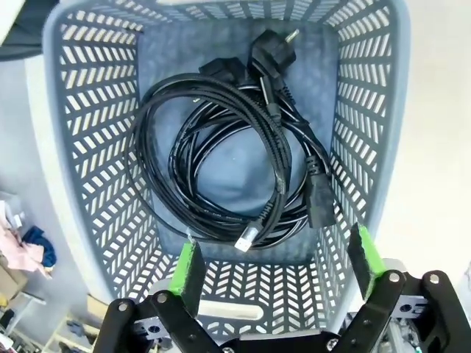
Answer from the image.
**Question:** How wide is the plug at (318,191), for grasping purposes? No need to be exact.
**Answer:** 2 centimeters

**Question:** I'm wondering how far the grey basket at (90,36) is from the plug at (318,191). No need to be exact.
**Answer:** 22 centimeters

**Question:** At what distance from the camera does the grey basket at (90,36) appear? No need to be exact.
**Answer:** 17 centimeters

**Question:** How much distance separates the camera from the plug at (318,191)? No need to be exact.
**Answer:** 21 centimeters

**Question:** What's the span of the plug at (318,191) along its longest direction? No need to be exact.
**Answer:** 6 centimeters

